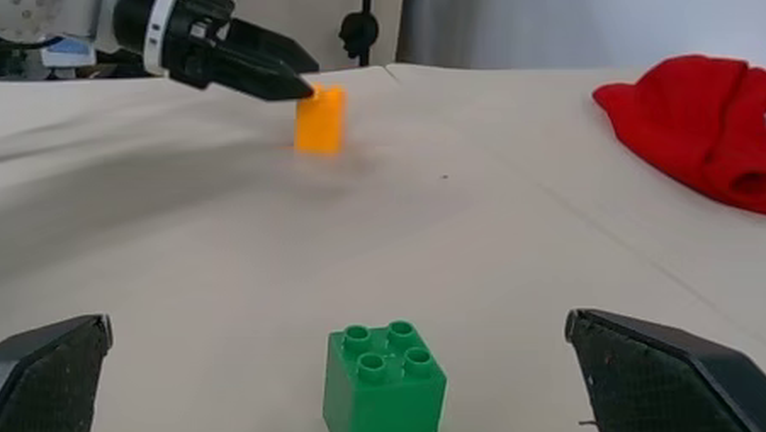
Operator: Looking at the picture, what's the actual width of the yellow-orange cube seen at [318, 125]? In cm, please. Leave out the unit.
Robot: 3.3
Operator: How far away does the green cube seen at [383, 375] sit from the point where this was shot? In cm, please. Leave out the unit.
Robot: 21.4
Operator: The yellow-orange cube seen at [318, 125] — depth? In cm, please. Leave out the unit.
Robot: 47.6
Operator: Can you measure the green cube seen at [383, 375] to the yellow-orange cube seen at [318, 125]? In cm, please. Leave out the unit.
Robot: 29.7
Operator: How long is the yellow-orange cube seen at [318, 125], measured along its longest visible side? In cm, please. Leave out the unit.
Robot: 4.6
